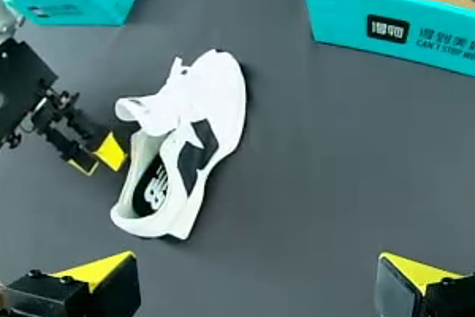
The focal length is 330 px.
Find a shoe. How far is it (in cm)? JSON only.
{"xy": [179, 145], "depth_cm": 42.4}
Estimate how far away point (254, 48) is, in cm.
52.1
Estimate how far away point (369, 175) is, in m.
0.43
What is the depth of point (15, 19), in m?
0.28
